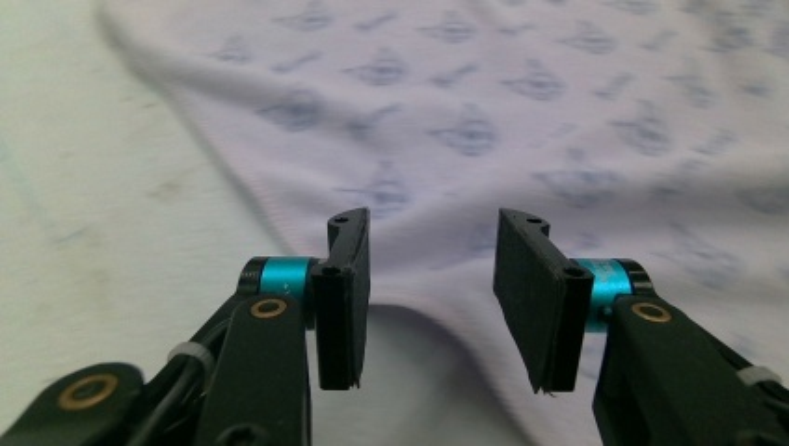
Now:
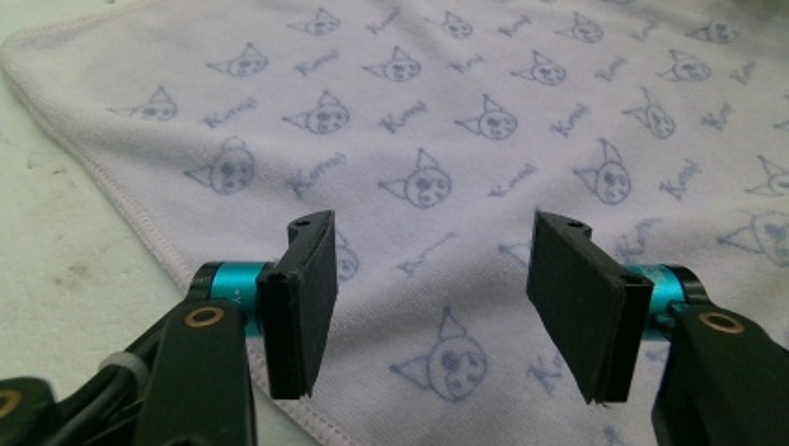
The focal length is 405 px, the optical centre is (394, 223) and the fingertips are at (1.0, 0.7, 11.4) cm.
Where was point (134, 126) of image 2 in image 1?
[213, 68]
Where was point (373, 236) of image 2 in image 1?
[422, 176]
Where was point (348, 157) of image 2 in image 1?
[402, 106]
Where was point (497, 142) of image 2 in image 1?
[540, 102]
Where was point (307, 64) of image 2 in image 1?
[367, 22]
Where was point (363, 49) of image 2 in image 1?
[420, 11]
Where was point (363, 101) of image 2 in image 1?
[418, 58]
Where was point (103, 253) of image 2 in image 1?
[189, 174]
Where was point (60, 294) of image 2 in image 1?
[154, 206]
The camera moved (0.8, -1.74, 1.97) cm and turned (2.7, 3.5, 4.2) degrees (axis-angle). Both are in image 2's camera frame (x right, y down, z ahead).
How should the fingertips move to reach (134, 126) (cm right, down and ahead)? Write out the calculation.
In image 1: (213, 68)
Lens distortion: small
With the camera's turn undone = (213, 68) rotated by (-2.7, -3.5, -4.2) degrees = (175, 100)
Disparity in x = 175 − 134 = 41 px
Pixels from centre = 175 − 394 = -219 px
Depth = (focal length × move right − pixels from centre × move ahead) / disparity = (405 × 0.8 − (-219) × 1.97) / 41 = (324 − (-431.43)) / 41 = 755.43 / 41 = 18.4 cm
Right of the camera = (x − centre x) × depth / focal length = (134 − 394) × 18.4 / 405 = -11.8 cm
Down from the camera = (y − centre y) × depth / focal length = (126 − 223) × 18.4 / 405 = -4.4 cm
Offset = (right, down, depth) − fingertips = (-11.8, -4.4, 18.4) − (1.0, 0.7, 11.4) = (-12.8, -5.1, 7.0) cm
If I closed now, would that point be between the fingertips? no
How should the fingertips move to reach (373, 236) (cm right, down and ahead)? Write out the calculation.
In image 1: (422, 176)
Lens distortion: small
With the camera's turn undone = (422, 176) rotated by (-2.7, -3.5, -4.2) degrees = (394, 194)
Disparity in y = 194 − 236 = -42 px
Pixels from centre = 194 − 223 = -29 px
Depth = (focal length × move down − pixels from centre × move ahead) / disparity = (405 × (-1.74) − (-29) × 1.97) / (-42) = (-704.7 − (-57.13)) / (-42) = -647.57 / (-42) = 15.4 cm
Right of the camera = (x − centre x) × depth / focal length = (373 − 394) × 15.4 / 405 = -0.8 cm
Down from the camera = (y − centre y) × depth / focal length = (236 − 223) × 15.4 / 405 = 0.5 cm
Offset = (right, down, depth) − fingertips = (-0.8, 0.5, 15.4) − (1.0, 0.7, 11.4) = (-1.8, -0.2, 4.0) cm
If I closed now, would that point be between the fingertips? no
